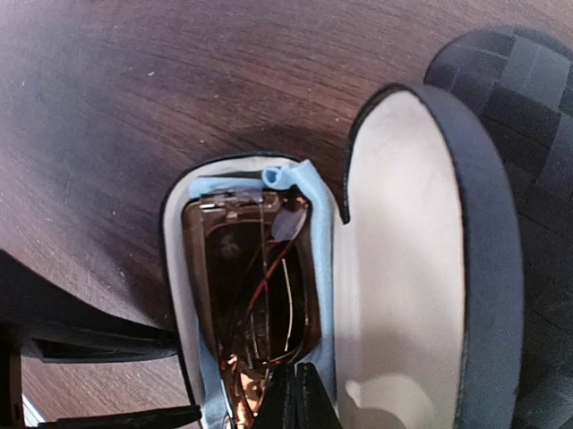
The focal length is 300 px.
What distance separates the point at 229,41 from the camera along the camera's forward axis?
0.381ft

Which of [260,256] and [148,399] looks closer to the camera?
[260,256]

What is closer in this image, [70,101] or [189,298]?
[189,298]

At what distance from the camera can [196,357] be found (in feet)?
0.302

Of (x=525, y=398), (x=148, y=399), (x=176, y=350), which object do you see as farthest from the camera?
(x=148, y=399)

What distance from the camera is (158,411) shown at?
0.077m

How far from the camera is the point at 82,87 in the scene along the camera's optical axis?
14.2cm

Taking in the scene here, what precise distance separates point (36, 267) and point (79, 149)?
9.5 centimetres

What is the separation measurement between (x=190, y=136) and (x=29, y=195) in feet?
0.488

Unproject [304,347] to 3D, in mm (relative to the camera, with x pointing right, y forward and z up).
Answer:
(4, 89, -43)

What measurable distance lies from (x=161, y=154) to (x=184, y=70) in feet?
0.131

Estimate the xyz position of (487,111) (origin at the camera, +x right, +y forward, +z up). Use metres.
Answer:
(0.049, 0.062, 0.025)

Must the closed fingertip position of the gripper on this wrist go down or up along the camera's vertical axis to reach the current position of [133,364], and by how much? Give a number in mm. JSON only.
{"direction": "down", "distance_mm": 27}

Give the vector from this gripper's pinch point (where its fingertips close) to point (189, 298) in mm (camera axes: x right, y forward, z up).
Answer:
(-35, 2, 26)

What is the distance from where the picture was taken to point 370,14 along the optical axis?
0.101 m

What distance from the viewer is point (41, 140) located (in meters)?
0.154

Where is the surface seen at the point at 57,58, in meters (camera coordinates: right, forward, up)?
(-0.166, 0.152, 0.110)

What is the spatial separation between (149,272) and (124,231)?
0.079 ft

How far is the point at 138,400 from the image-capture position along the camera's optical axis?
13.5cm

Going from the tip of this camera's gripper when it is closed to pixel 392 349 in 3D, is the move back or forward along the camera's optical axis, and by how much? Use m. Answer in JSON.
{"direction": "back", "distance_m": 0.020}

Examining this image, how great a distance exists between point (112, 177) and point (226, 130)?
6.7cm

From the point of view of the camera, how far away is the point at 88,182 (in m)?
0.139

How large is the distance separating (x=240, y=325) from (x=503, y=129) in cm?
9.3

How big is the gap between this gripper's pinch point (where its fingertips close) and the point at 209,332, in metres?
0.032

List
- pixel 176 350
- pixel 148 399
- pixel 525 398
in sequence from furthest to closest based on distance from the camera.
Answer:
pixel 148 399
pixel 176 350
pixel 525 398

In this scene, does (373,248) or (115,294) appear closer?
(373,248)

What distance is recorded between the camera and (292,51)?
10.9 centimetres
